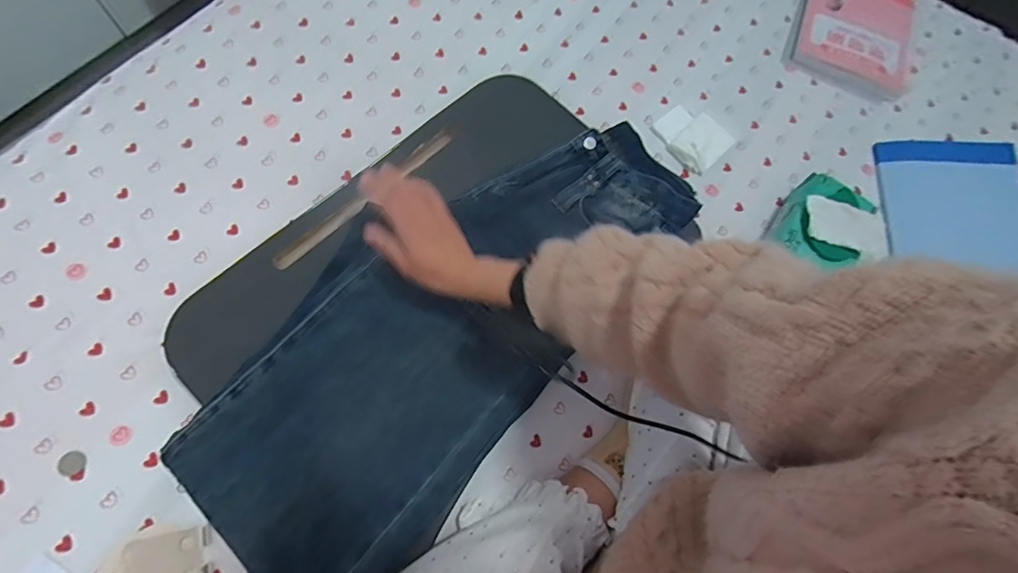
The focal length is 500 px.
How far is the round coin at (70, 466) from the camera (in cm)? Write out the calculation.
Edges: (56, 464), (86, 464)
Real span: about 3.1 cm
Apparent span = 86 - 56 = 30 px
Distance from the camera = focal length * real span / apparent span = 500 * 3.1 / 30 = 51.7 cm
